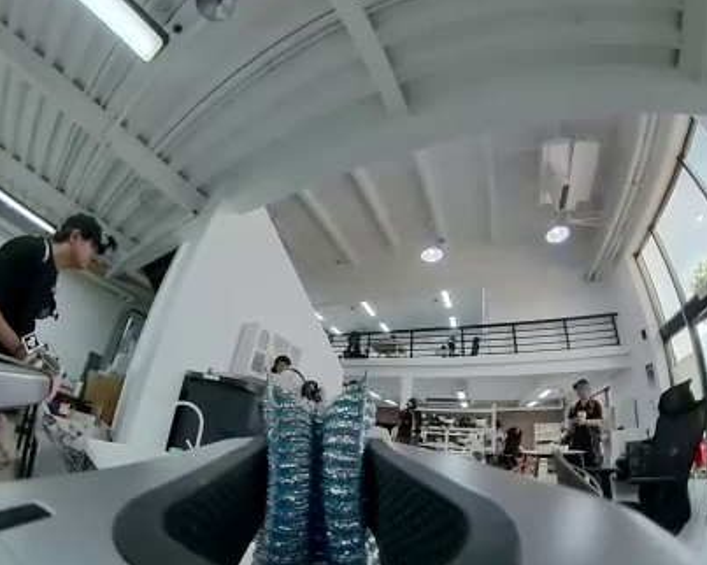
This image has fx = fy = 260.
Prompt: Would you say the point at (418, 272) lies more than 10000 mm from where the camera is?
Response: No

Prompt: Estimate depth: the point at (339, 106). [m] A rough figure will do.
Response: 1.54 m

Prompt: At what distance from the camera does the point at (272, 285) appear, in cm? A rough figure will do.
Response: 358 cm

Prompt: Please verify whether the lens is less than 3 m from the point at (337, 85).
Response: Yes

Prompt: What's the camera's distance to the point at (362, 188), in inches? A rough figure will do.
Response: 226 in

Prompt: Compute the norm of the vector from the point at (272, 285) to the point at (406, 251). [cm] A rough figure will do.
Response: 443 cm

